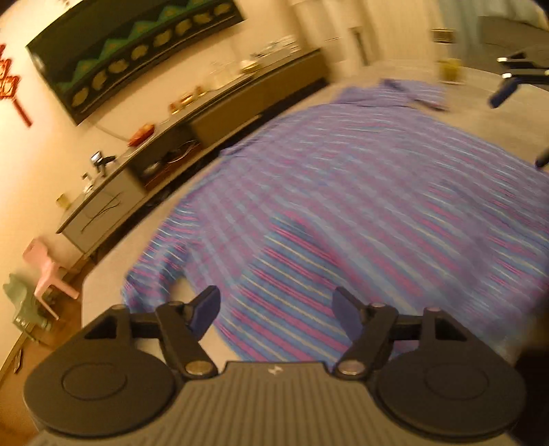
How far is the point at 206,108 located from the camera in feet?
4.938

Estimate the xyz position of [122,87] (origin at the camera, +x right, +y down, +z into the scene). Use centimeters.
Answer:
(-103.1, -97.9, 131.6)

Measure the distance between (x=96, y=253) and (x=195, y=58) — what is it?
1625 millimetres

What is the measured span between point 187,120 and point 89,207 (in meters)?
0.861

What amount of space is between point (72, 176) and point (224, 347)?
1.982 metres

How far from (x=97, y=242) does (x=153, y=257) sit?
57.34 inches

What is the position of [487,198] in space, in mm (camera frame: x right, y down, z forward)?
(235, -39, 212)

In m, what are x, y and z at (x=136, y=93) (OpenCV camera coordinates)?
(-0.985, -0.996, 1.450)

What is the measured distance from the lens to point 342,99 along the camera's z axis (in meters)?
0.549

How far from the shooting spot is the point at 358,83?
624 millimetres

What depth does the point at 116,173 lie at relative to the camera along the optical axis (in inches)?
54.02

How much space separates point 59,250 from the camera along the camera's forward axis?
1.624m

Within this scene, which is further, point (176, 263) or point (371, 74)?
point (371, 74)

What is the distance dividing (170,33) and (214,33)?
331mm

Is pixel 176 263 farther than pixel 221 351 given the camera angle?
Yes

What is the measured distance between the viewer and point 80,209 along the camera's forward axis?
132.1 centimetres

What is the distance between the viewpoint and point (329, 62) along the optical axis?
1724 mm

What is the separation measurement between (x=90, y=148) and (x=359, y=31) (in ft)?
7.301

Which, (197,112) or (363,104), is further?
(197,112)

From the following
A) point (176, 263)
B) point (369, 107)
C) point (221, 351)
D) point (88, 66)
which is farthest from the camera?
point (88, 66)

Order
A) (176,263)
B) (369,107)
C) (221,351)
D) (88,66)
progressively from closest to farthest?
(221,351), (176,263), (369,107), (88,66)

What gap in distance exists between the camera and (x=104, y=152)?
1532 millimetres

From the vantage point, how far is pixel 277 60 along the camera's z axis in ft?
5.556
